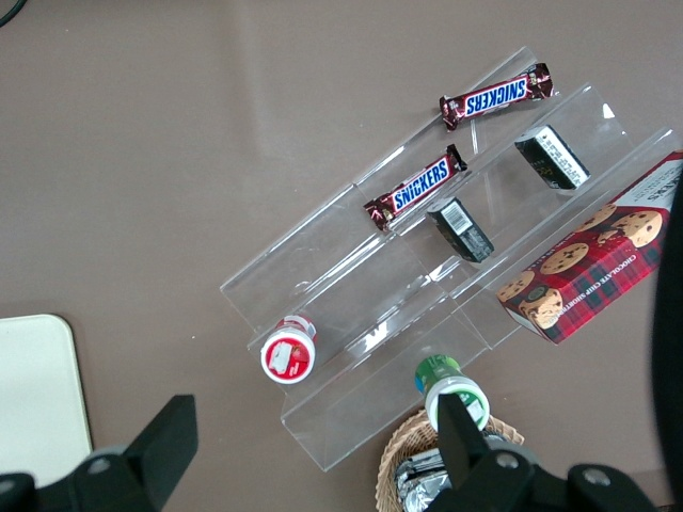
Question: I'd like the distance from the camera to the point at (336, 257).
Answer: 58.1 cm

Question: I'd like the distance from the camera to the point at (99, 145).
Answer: 56.4 cm

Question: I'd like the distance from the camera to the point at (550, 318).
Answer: 35.3 cm

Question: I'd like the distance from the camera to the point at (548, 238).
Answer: 53.9 cm

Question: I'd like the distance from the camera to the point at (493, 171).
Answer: 57.4 cm

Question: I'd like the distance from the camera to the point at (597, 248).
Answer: 37.1 cm

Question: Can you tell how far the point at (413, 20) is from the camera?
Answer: 55.6 cm

